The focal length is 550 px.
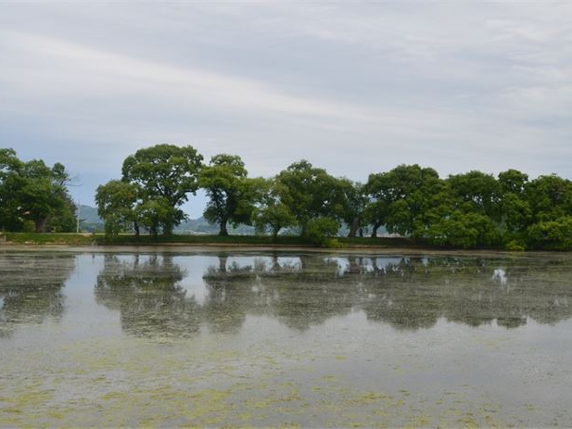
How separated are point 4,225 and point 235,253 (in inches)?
1338

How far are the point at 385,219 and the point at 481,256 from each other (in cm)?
1706

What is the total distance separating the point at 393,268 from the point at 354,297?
14115 mm

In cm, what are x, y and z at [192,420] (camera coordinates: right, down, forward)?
(-120, 264, 701)

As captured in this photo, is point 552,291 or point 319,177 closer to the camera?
point 552,291

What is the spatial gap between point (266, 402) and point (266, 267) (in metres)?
23.9

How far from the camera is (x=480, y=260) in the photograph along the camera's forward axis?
130ft

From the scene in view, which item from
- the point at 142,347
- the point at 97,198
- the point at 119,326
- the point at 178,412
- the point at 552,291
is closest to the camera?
the point at 178,412

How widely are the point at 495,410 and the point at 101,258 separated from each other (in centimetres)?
3297

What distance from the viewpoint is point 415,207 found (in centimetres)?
6060

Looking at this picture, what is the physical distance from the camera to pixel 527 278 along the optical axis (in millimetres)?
26359

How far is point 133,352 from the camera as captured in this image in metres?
10.4

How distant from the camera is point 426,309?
16342 mm

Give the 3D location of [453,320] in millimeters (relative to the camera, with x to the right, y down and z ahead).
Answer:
(4466, 2815, 14692)

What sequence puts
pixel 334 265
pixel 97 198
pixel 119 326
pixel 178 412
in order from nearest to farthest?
pixel 178 412, pixel 119 326, pixel 334 265, pixel 97 198

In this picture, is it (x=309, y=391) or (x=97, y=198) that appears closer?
(x=309, y=391)

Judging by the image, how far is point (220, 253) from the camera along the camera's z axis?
1834 inches

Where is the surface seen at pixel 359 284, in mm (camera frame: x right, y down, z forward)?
(3058, 2946, 22976)

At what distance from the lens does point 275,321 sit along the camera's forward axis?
14060mm

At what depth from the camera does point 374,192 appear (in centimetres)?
6423

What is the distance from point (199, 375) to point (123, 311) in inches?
270

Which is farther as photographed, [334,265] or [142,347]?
[334,265]

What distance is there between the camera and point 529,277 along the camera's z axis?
1057 inches
